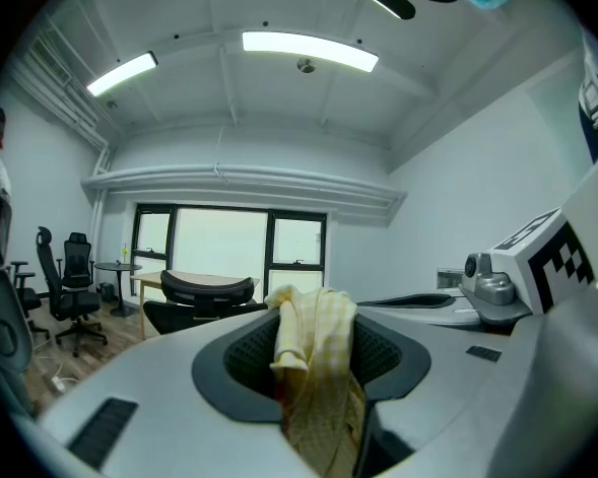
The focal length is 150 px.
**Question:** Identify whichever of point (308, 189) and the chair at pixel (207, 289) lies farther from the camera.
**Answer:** Point (308, 189).

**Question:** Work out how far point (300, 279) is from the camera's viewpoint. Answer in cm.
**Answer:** 264 cm.

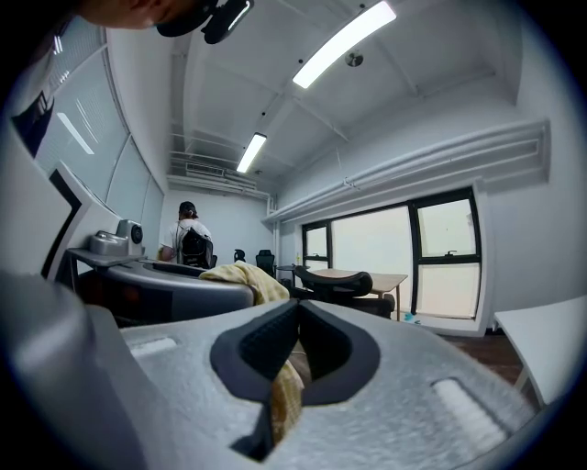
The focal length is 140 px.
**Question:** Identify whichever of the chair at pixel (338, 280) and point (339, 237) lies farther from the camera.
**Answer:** Point (339, 237).

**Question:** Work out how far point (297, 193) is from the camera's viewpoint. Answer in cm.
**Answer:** 377 cm.

